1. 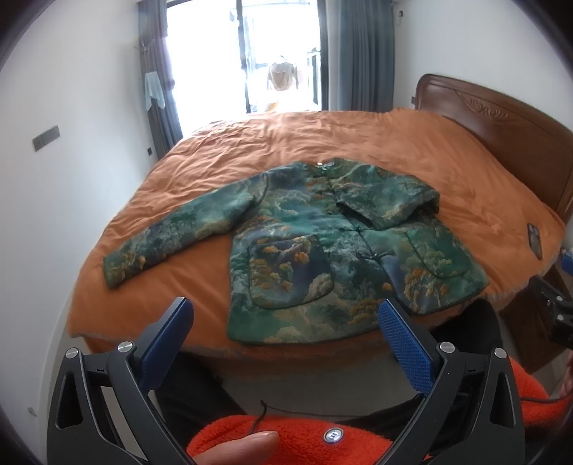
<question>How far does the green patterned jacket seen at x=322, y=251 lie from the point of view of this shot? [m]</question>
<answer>The camera is 0.393 m from the green patterned jacket seen at x=322, y=251.</answer>
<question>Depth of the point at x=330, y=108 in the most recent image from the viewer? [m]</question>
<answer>2.422 m, roughly.</answer>
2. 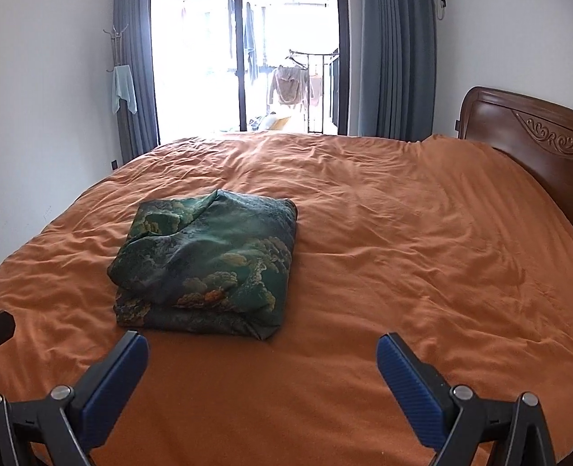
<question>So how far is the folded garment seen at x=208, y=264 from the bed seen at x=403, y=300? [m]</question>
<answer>Roughly 0.322 m in a straight line.</answer>
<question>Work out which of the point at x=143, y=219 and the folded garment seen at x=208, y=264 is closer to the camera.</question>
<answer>Should be the folded garment seen at x=208, y=264.</answer>
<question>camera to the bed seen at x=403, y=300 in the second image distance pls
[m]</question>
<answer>0.434 m from the camera.</answer>
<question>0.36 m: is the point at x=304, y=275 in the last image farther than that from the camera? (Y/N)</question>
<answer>Y.</answer>
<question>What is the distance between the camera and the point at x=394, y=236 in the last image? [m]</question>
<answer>0.622 m.</answer>
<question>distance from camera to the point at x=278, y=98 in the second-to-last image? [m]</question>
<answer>Roughly 2.597 m.</answer>
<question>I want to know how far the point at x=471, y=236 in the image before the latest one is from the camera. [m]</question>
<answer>That's 0.453 m.</answer>
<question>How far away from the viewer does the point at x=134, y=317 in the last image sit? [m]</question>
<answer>0.354 m or so.</answer>
